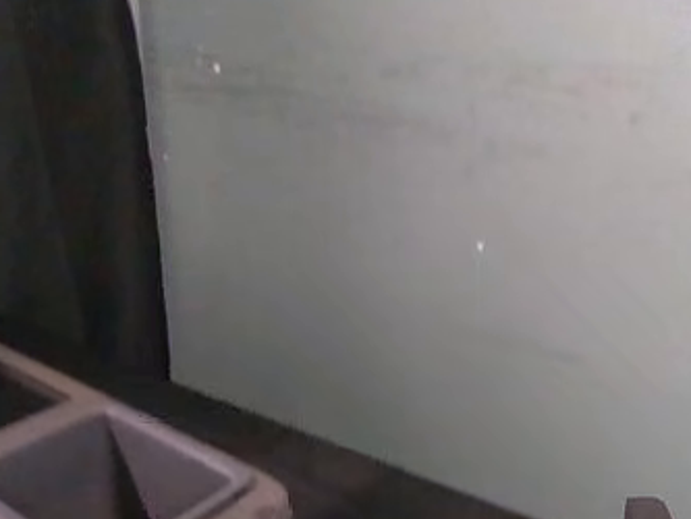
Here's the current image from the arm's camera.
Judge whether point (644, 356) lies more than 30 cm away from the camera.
yes

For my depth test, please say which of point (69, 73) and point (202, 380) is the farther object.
point (202, 380)

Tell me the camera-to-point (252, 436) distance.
53.6 cm

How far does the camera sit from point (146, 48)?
94.3 cm

